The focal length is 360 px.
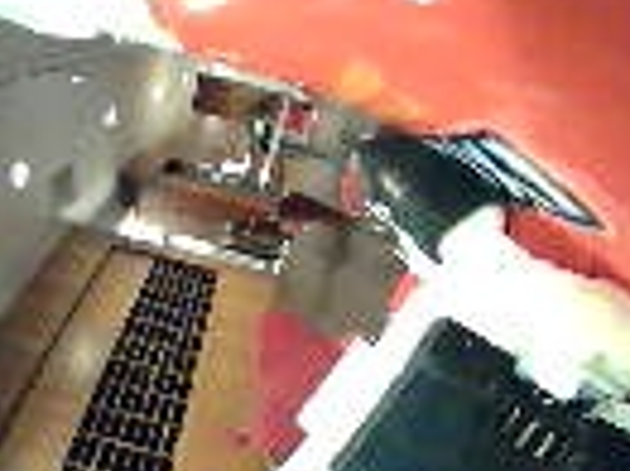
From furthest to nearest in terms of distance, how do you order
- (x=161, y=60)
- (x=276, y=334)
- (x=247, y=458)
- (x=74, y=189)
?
(x=161, y=60), (x=74, y=189), (x=247, y=458), (x=276, y=334)

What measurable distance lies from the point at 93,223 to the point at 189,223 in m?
1.304

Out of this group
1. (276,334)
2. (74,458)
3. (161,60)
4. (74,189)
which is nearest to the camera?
(276,334)

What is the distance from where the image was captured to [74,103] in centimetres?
328.9

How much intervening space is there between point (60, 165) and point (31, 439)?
273.8 centimetres

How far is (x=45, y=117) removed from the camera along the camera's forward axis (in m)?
2.857

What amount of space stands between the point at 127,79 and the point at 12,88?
2141 mm

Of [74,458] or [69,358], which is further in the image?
[69,358]

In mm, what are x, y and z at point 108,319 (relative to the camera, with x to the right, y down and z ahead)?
(-1974, 741, 3111)

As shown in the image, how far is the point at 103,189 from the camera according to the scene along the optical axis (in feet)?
14.518

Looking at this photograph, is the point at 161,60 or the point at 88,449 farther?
the point at 161,60

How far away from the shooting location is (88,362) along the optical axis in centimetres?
265.3

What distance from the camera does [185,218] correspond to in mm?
4904

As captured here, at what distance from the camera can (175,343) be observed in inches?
125.75

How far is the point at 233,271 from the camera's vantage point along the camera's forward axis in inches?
170.20

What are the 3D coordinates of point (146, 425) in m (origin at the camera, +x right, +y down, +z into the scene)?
(-1.305, 1.473, 2.426)

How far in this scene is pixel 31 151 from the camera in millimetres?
2748

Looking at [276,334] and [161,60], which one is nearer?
[276,334]

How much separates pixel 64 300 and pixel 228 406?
198.7cm

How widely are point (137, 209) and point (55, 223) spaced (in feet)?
4.777

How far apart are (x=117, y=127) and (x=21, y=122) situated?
1913mm

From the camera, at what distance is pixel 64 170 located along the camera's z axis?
3.400m

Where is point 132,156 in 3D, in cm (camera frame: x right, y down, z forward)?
(-260.8, -130.0, 512.2)
